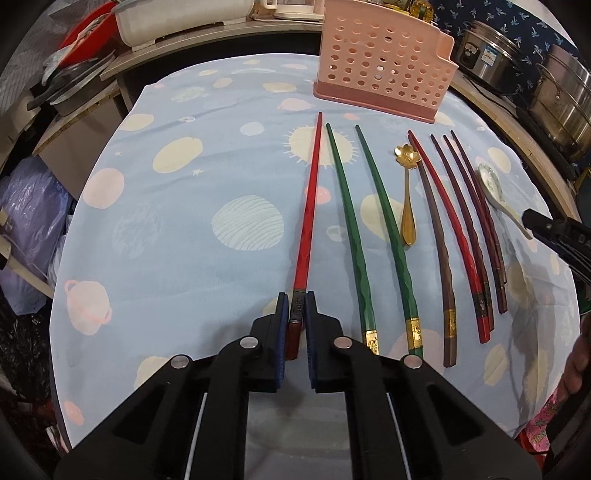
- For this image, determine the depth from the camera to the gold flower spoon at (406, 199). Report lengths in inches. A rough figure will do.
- The gold flower spoon at (406, 199) sits about 7 in away.
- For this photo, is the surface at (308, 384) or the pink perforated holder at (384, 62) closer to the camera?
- It's the surface at (308, 384).
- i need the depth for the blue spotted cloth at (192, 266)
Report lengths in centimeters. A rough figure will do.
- 13 cm, roughly.
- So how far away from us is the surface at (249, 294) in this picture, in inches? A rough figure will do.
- Depth: 5 in.
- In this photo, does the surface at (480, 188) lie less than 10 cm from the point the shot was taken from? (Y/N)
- N
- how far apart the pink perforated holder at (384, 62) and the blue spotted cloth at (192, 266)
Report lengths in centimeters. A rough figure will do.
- About 29 cm apart.
